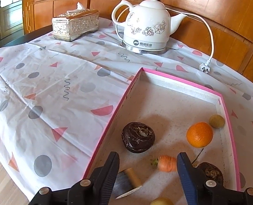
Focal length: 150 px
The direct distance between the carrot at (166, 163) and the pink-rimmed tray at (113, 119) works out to 9 cm.
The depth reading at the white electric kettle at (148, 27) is 37 cm.
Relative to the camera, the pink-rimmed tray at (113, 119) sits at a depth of 19 cm.
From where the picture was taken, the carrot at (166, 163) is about 16 cm away.
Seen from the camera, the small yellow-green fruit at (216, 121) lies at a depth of 22 cm.
